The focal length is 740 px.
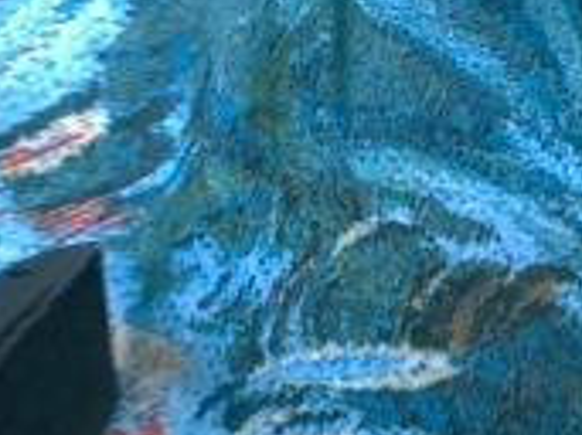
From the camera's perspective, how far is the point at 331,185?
93mm

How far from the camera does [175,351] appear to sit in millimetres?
84

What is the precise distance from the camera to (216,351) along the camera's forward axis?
8.5 centimetres

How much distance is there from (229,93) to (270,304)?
0.093ft

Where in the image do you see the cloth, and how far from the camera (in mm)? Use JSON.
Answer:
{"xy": [454, 158], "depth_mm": 96}

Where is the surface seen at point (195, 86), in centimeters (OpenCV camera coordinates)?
(-1.2, -1.7, 9.5)

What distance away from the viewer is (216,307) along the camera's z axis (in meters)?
0.09

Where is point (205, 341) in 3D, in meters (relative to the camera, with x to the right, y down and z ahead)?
(-0.009, 0.014, 0.086)

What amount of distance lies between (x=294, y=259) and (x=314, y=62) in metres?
0.03

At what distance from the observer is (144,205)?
0.301 feet

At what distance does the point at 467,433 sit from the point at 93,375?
0.133 feet

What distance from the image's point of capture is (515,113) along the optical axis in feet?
0.32

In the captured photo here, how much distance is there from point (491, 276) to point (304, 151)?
2.8cm

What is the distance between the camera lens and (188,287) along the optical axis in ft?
0.29

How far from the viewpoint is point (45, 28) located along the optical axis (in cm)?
9.8
